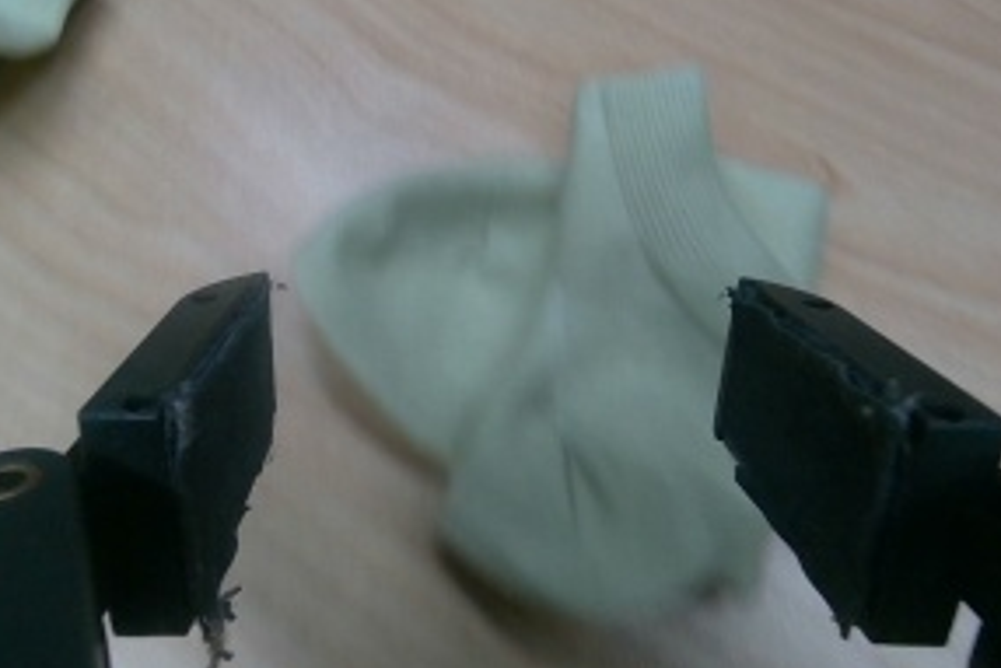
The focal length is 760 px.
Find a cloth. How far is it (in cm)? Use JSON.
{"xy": [512, 285], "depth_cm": 13.4}
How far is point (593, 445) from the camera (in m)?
0.114
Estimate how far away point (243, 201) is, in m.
0.160
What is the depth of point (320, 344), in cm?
14.1
